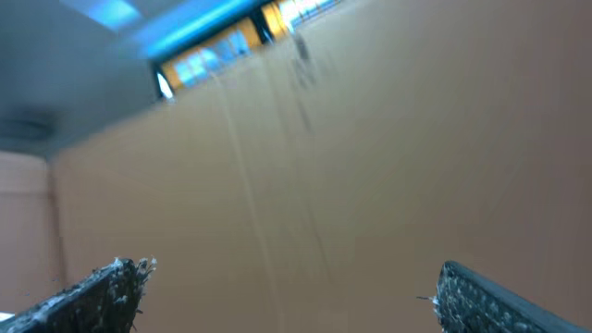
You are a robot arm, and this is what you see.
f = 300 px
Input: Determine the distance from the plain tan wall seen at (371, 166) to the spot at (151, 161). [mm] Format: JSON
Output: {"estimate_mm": 605}
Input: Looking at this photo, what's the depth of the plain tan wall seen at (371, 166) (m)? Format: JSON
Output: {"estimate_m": 0.640}
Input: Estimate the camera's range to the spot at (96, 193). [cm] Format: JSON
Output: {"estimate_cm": 90.9}
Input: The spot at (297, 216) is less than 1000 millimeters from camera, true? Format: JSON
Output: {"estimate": true}
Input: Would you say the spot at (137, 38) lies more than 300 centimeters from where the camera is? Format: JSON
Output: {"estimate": false}
